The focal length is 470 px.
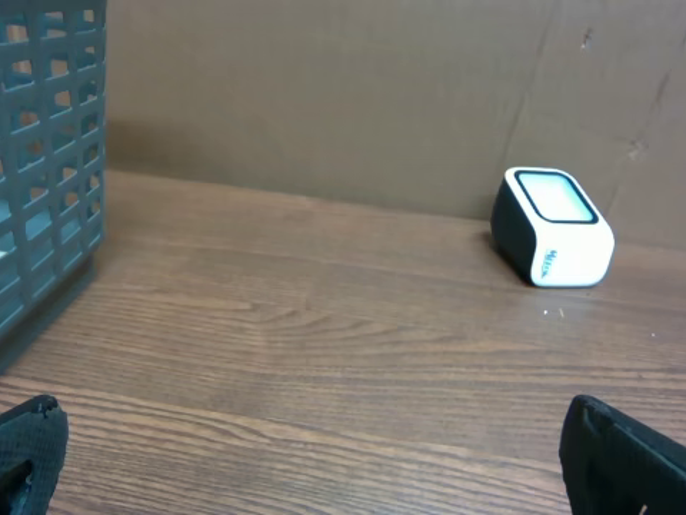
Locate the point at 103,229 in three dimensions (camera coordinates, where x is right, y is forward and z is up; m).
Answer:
(-0.203, 0.378, 0.024)

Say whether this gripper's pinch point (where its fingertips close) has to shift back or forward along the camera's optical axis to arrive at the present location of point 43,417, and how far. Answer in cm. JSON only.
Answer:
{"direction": "back", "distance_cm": 1.8}

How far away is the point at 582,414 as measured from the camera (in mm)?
88

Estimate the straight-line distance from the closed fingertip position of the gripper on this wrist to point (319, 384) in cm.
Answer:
24.4

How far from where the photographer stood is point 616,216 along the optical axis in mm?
620

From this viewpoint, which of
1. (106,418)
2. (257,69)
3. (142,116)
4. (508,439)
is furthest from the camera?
(142,116)

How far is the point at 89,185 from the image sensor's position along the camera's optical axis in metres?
0.339

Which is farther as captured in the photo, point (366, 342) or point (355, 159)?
point (355, 159)

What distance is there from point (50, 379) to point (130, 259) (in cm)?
16.1

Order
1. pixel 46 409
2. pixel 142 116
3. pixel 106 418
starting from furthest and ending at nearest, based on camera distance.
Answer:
pixel 142 116, pixel 106 418, pixel 46 409

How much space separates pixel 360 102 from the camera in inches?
22.57

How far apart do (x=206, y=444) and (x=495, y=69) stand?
1.629 ft

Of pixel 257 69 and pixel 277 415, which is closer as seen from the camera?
pixel 277 415

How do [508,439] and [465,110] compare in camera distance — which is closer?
[508,439]

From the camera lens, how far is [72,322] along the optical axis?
34.6 cm

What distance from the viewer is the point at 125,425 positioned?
275 millimetres

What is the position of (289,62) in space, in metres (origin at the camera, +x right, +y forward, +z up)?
(-0.065, 0.557, 0.236)

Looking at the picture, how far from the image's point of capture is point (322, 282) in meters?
0.447

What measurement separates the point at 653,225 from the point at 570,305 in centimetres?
24.6

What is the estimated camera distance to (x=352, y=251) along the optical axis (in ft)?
1.670

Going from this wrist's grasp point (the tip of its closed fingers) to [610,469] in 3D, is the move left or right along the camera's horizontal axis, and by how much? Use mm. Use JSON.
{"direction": "right", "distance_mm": 52}

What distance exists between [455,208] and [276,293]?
313mm

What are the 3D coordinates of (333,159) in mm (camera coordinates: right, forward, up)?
(-13, 612, 129)

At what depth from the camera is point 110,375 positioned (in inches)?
12.10

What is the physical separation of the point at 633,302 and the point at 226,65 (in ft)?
1.733

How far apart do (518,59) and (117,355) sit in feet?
1.677

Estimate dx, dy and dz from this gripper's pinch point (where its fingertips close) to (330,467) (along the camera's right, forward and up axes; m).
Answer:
(0.001, 0.180, -0.090)
